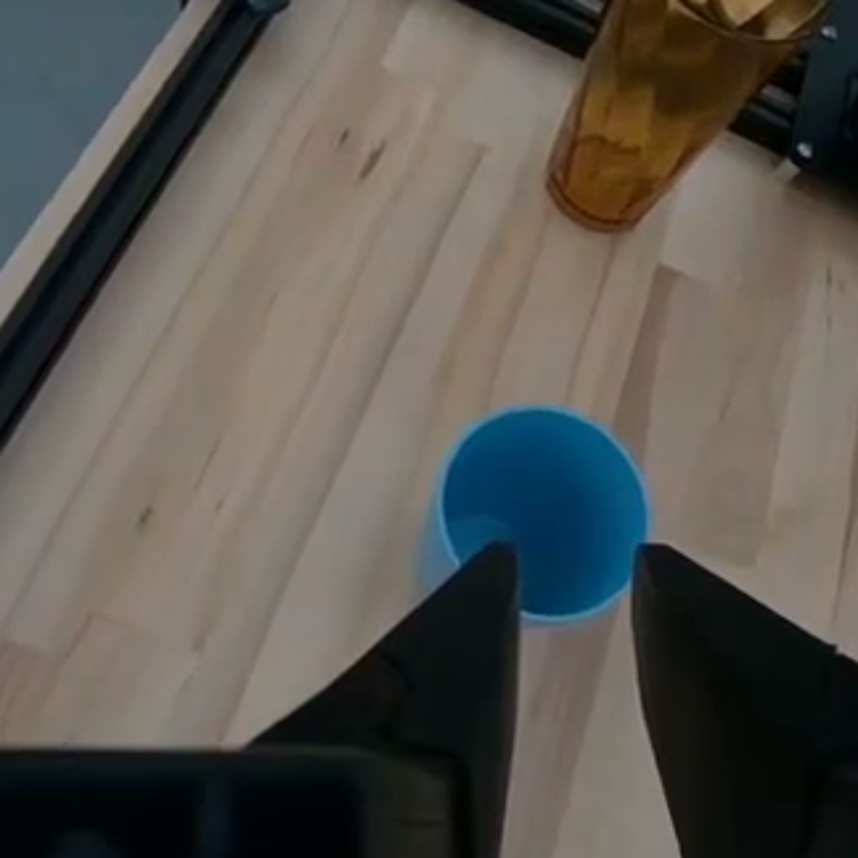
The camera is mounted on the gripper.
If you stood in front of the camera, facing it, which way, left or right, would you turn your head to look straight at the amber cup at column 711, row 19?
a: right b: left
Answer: b
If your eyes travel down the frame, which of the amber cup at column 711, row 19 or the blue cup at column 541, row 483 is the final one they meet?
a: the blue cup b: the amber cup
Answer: a
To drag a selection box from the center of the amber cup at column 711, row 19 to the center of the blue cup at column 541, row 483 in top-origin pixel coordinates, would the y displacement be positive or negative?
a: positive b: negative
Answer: a
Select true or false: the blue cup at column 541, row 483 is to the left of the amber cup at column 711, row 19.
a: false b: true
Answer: b
